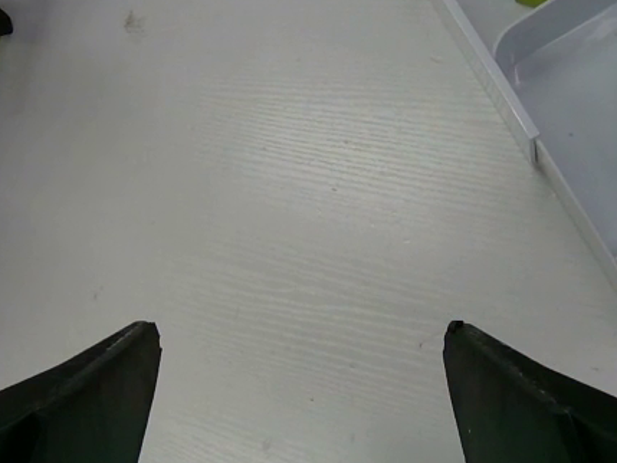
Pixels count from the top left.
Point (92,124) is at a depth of 0.371 m.
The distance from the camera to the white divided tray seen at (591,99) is 0.251 m.
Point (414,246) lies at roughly 0.277 m from the camera.
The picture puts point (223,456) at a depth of 0.301 m.
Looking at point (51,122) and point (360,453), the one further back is point (51,122).
